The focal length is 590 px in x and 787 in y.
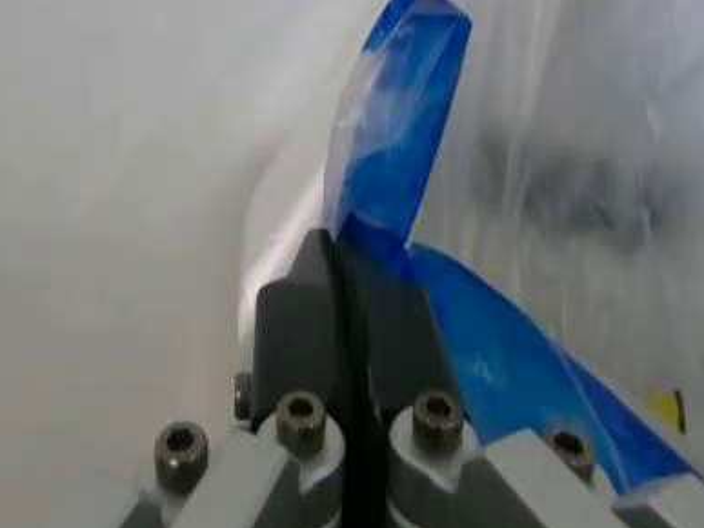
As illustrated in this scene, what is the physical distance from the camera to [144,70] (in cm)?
22.8

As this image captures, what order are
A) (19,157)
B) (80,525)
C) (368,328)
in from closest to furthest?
(80,525)
(368,328)
(19,157)

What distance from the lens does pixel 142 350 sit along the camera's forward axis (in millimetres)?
267

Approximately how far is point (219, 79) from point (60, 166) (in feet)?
0.23

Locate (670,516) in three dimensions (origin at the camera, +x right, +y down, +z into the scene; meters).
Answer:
(0.038, 0.023, 0.076)

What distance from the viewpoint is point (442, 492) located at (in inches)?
3.47

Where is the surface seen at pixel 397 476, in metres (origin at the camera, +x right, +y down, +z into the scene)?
(0.007, 0.025, 0.093)

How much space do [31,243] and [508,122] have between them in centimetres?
22.0

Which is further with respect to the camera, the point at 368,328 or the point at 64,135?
the point at 64,135

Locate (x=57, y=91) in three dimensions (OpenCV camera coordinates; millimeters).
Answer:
(-114, -50, 216)

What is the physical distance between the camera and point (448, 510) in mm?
88

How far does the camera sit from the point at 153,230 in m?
0.25

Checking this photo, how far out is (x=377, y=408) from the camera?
9.8 centimetres

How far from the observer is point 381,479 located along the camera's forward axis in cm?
9.8

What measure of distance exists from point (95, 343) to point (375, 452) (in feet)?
0.65

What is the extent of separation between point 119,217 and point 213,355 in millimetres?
70

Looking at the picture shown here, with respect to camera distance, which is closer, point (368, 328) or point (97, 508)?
point (97, 508)

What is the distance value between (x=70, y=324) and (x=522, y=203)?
0.22 m

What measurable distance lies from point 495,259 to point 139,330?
179 millimetres

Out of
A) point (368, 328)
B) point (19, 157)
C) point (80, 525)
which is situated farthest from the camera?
point (19, 157)

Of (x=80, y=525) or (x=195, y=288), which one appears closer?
(x=80, y=525)

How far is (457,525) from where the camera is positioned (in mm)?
87

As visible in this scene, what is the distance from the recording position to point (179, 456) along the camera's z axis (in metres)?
0.08
